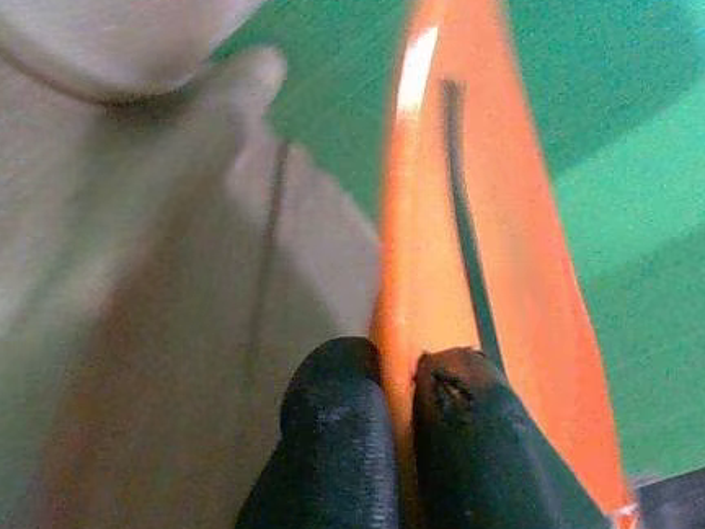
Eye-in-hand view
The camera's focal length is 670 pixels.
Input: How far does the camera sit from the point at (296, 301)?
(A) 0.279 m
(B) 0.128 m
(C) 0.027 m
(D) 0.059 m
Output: A
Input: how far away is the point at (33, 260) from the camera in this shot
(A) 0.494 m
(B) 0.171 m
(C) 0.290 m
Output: B
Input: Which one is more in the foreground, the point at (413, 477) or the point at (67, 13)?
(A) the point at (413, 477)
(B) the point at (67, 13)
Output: A
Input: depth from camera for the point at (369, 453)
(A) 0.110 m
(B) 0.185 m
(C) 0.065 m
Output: C
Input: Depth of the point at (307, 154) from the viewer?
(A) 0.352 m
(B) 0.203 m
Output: A
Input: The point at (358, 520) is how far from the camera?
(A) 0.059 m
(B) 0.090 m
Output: A
